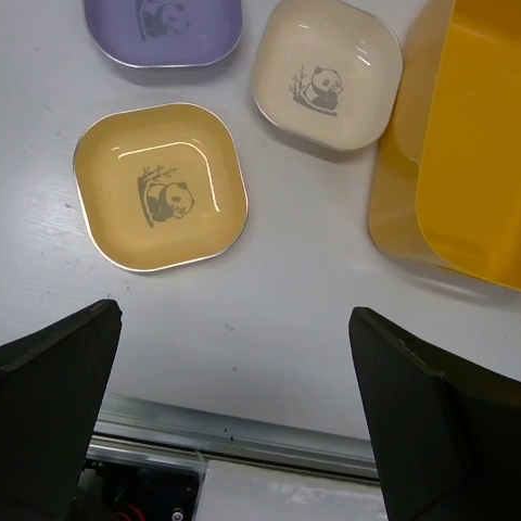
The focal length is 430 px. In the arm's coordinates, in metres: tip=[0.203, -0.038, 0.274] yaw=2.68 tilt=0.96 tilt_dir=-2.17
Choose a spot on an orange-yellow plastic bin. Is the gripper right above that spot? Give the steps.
Orange-yellow plastic bin: at (484, 187)
Going straight down, the gripper lands at: (188, 299)
Error right in the picture ≈ 0.321 m
Error up in the picture ≈ 0.126 m
Picture right, in the arm's axes = (cos(yaw), sin(yaw)) = (cos(2.68), sin(2.68)) = (-0.895, 0.445)
Picture up, in the arm's axes = (-sin(yaw), cos(yaw)) = (-0.445, -0.895)
Move = error right × picture right + error up × picture up = 0.321 × (-0.895, 0.445) + 0.126 × (-0.445, -0.895) = (-0.343, 0.030) m
New position = tip + move = (0.203, -0.038) + (-0.343, 0.030) = (-0.140, -0.008) m
Distance to move = √((-0.343)² + 0.030²) = 0.344 m
Lined up (within 0.02 m)? 0.344 ≥ 0.02, so no
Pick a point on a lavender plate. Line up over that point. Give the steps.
Lavender plate: at (142, 33)
Going straight down, the gripper lands at: (188, 299)
Error right in the picture ≈ -0.050 m
Error up in the picture ≈ 0.256 m
Picture right, in the arm's axes = (cos(yaw), sin(yaw)) = (cos(2.68), sin(2.68)) = (-0.895, 0.445)
Picture up, in the arm's axes = (-sin(yaw), cos(yaw)) = (-0.445, -0.895)
Move = error right × picture right + error up × picture up = -0.050 × (-0.895, 0.445) + 0.256 × (-0.445, -0.895) = (-0.069, -0.251) m
New position = tip + move = (0.203, -0.038) + (-0.069, -0.251) = (0.134, -0.289) m
Distance to move = √((-0.069)² + (-0.251)²) = 0.260 m
Lined up before the move (within 0.02 m)? 0.260 ≥ 0.02, so no
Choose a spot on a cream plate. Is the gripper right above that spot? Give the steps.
Cream plate: at (330, 64)
Going straight down, the gripper lands at: (188, 299)
Error right in the picture ≈ 0.140 m
Error up in the picture ≈ 0.245 m
Picture right, in the arm's axes = (cos(yaw), sin(yaw)) = (cos(2.68), sin(2.68)) = (-0.895, 0.445)
Picture up, in the arm's axes = (-sin(yaw), cos(yaw)) = (-0.445, -0.895)
Move = error right × picture right + error up × picture up = 0.140 × (-0.895, 0.445) + 0.245 × (-0.445, -0.895) = (-0.234, -0.157) m
New position = tip + move = (0.203, -0.038) + (-0.234, -0.157) = (-0.031, -0.195) m
Distance to move = √((-0.234)² + (-0.157)²) = 0.282 m
Lined up (within 0.02 m)? 0.282 ≥ 0.02, so no
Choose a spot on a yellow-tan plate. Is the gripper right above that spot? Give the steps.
Yellow-tan plate: at (161, 187)
Going straight down, the gripper lands at: (188, 299)
Error right in the picture ≈ -0.029 m
Error up in the picture ≈ 0.107 m
Picture right, in the arm's axes = (cos(yaw), sin(yaw)) = (cos(2.68), sin(2.68)) = (-0.895, 0.445)
Picture up, in the arm's axes = (-sin(yaw), cos(yaw)) = (-0.445, -0.895)
Move = error right × picture right + error up × picture up = -0.029 × (-0.895, 0.445) + 0.107 × (-0.445, -0.895) = (-0.022, -0.109) m
New position = tip + move = (0.203, -0.038) + (-0.022, -0.109) = (0.181, -0.147) m
Distance to move = √((-0.022)² + (-0.109)²) = 0.111 m
Lined up (within 0.02 m)? 0.111 ≥ 0.02, so no
